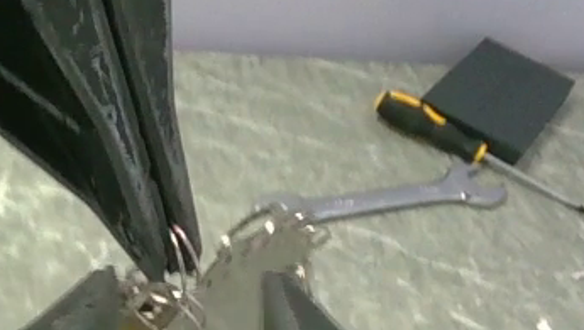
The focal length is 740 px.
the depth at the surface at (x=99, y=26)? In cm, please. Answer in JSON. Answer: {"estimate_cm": 16.1}
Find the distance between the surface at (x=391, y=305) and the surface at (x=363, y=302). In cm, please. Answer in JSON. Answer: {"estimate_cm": 2.1}
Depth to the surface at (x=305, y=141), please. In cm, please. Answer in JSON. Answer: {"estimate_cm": 63.6}
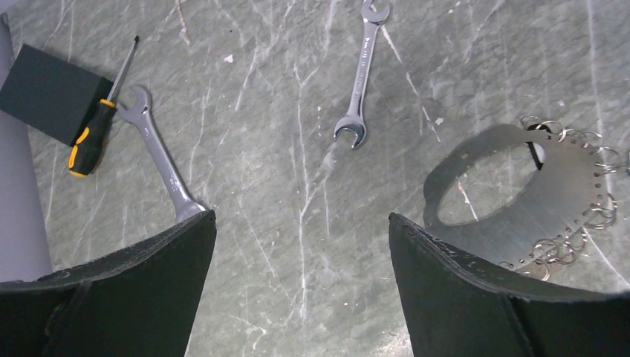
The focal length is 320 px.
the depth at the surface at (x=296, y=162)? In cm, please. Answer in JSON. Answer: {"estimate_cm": 35.6}
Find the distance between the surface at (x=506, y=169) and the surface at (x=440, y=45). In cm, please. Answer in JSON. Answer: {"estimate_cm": 14.4}
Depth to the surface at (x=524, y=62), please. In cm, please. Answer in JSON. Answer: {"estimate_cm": 31.5}
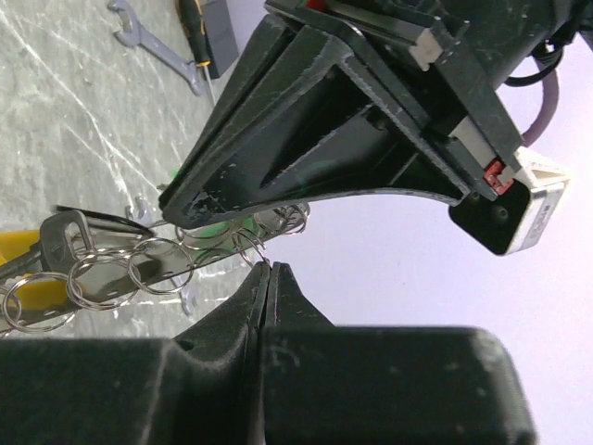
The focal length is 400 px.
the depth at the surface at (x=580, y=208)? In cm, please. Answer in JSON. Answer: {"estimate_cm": 63.8}
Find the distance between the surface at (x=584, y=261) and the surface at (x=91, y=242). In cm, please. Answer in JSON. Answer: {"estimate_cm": 74.1}
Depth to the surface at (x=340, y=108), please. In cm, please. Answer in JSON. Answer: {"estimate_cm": 13.2}
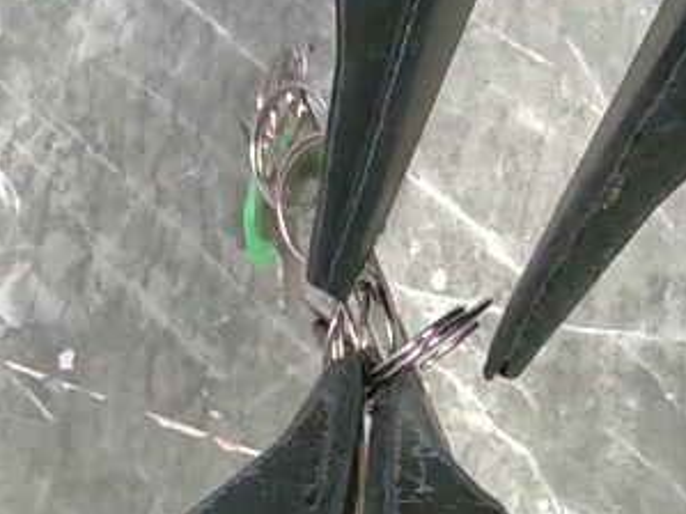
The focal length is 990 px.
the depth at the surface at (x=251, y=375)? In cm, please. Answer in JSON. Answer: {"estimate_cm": 36.9}
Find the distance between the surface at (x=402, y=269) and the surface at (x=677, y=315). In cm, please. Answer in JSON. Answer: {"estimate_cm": 10.5}
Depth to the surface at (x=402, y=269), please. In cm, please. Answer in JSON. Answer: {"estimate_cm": 38.0}
